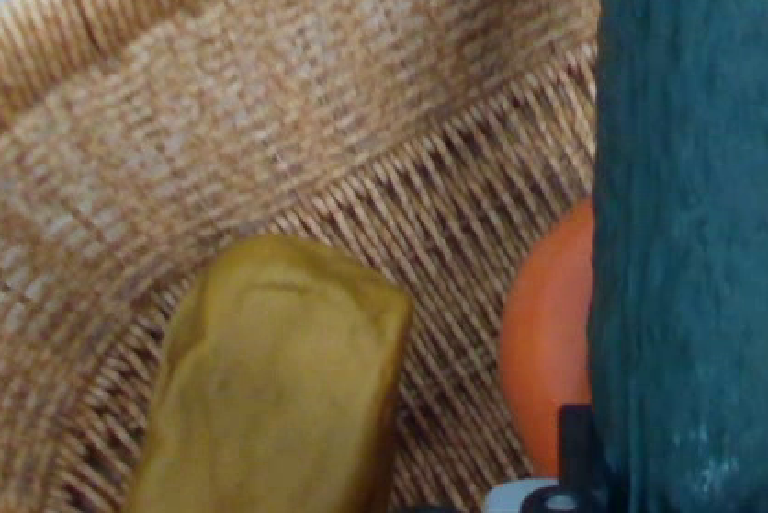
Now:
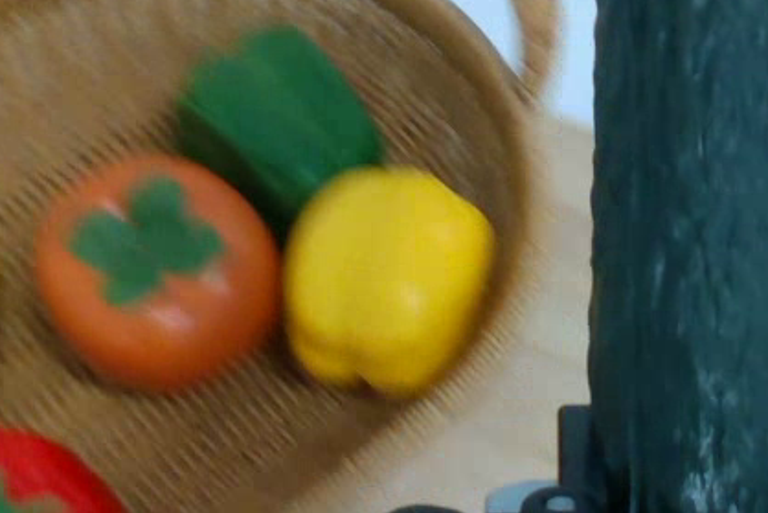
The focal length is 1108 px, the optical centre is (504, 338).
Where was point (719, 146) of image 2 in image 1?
moved
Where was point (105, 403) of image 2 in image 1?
out of view
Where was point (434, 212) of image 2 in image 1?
out of view
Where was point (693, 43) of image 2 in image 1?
moved
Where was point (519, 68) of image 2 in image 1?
out of view
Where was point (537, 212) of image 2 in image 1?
out of view
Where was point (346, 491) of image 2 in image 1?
out of view
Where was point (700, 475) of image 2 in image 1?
moved
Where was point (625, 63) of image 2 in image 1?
moved
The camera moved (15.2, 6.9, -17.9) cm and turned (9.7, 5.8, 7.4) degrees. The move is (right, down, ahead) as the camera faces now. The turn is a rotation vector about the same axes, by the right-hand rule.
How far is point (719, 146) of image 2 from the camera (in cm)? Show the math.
Match in image 1: it moved, so can't triangulate
Estimated depth ≈ 16.3 cm
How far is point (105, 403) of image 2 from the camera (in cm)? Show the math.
Match in image 1: out of view, so can't triangulate
Estimated depth ≈ 44.8 cm
